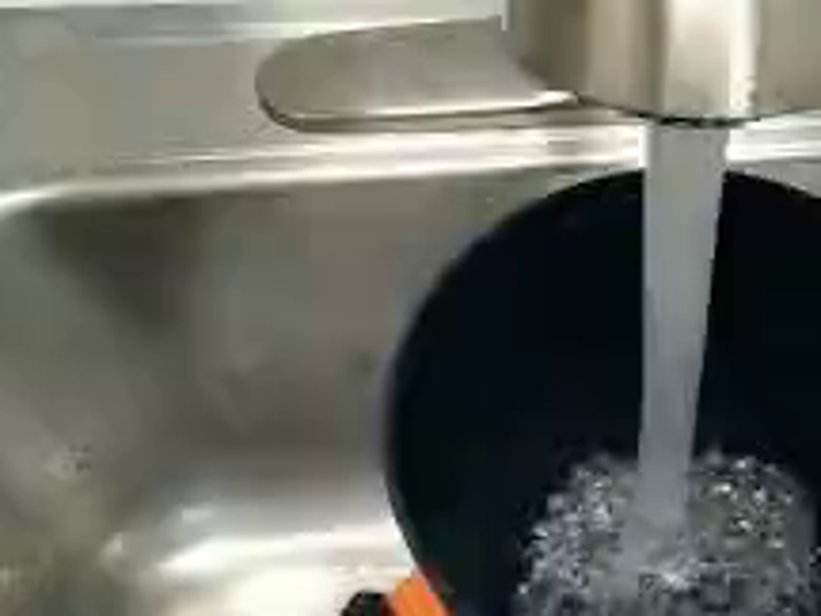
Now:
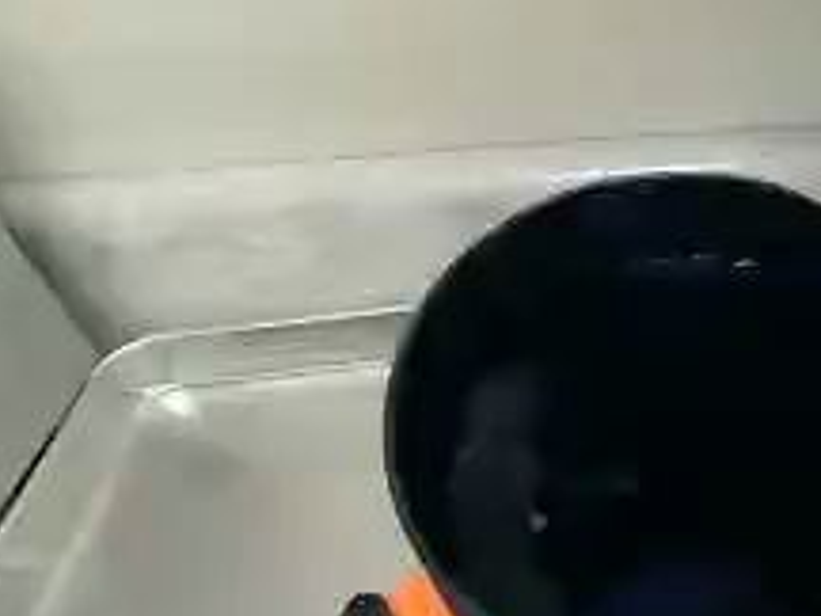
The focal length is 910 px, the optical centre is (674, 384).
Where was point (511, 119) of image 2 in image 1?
out of view
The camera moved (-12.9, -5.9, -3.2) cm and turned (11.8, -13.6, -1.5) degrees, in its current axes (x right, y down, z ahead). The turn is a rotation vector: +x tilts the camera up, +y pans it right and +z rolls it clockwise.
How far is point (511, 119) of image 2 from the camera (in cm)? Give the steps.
In image 1: out of view, so can't triangulate
Depth ~ 43.5 cm
